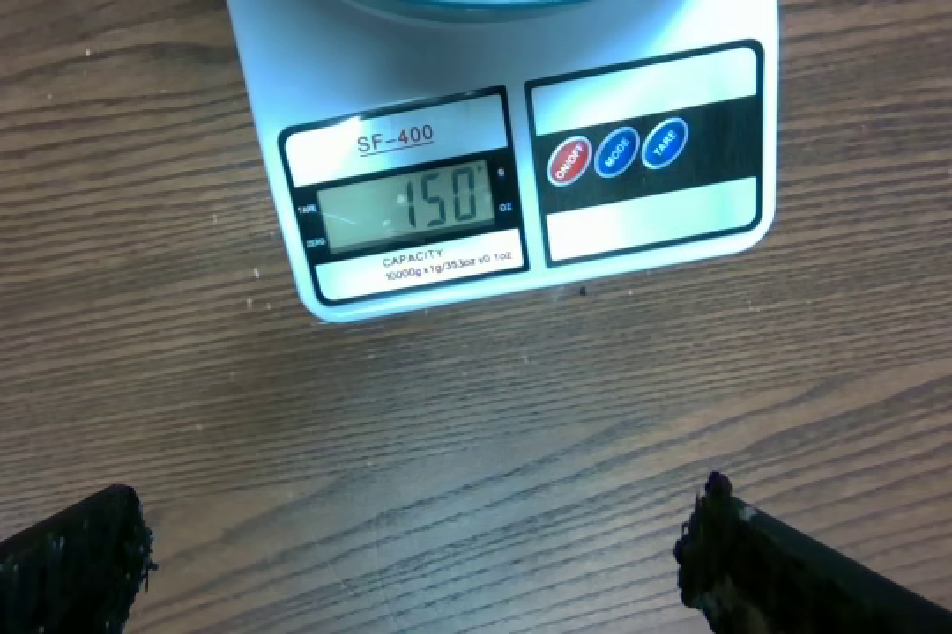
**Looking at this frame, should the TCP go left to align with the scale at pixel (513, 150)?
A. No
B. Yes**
A

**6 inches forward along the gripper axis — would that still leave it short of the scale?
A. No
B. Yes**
A

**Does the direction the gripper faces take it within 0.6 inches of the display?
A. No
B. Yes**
A

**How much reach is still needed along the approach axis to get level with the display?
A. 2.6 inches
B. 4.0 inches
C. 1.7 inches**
B

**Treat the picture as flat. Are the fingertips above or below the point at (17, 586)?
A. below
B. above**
B

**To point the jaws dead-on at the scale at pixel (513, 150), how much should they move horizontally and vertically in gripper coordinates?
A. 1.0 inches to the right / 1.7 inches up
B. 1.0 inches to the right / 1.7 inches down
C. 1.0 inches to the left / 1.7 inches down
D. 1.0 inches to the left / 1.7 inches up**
A

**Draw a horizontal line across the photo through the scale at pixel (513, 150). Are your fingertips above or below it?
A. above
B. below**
B

